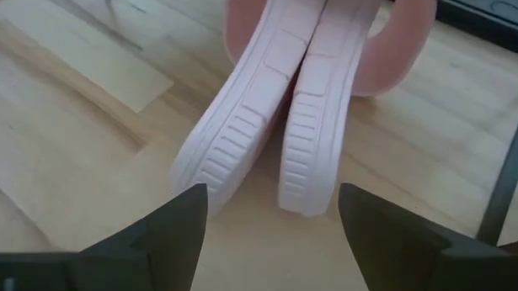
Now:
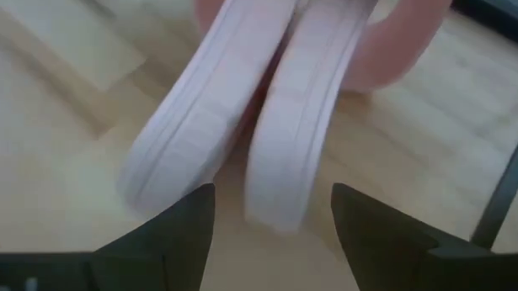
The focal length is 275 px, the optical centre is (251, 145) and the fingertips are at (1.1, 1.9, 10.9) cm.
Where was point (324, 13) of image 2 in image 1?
[333, 30]
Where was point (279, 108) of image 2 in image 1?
[304, 109]
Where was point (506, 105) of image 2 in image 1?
[502, 101]
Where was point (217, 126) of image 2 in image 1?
[253, 127]
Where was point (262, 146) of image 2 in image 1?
[292, 143]
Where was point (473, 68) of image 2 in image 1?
[466, 70]
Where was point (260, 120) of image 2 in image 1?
[289, 120]
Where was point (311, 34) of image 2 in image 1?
[324, 47]
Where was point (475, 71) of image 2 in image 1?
[468, 73]
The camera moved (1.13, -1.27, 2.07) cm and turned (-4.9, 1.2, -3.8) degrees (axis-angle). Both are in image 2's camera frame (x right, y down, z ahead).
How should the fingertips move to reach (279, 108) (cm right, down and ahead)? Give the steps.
Same point in image 1: (304, 109)
Lens distortion: small
Corrected for the turn = (304, 109) rotated by (4.9, -1.2, 3.8) degrees = (302, 88)
Disparity in x = 302 − 279 = 23 px
Pixels from centre = 302 − 251 = 51 px
Depth = (focal length × move right − pixels from centre × move ahead) / disparity = (275 × 1.13 − 51 × 2.07) / 23 = (310.75 − 105.57) / 23 = 205.18 / 23 = 8.9 cm
Right of the camera = (x − centre x) × depth / focal length = (279 − 251) × 8.9 / 275 = 0.9 cm
Down from the camera = (y − centre y) × depth / focal length = (108 − 145) × 8.9 / 275 = -1.2 cm
Offset = (right, down, depth) − fingertips = (0.9, -1.2, 8.9) − (1.1, 1.9, 10.9) = (-0.2, -3.1, -2.0) cm
Is that point where the fingertips would close? no
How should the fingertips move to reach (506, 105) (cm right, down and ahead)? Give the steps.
Same point in image 1: (502, 101)
Lens distortion: small
Corrected for the turn = (502, 101) rotated by (4.9, -1.2, 3.8) degrees = (498, 94)
Disparity in y = 94 − 105 = -11 px
Pixels from centre = 94 − 145 = -51 px
Depth = (focal length × move down − pixels from centre × move ahead) / disparity = (275 × (-1.27) − (-51) × 2.07) / (-11) = (-349.25 − (-105.57)) / (-11) = -243.68 / (-11) = 22.2 cm
Right of the camera ≈ 20.9 cm
Down from the camera ≈ -3.2 cm
Offset = (right, down, depth) − fingertips = (20.9, -3.2, 22.2) − (1.1, 1.9, 10.9) = (19.8, -5.1, 11.3) cm
Is that point where the fingertips would close? no
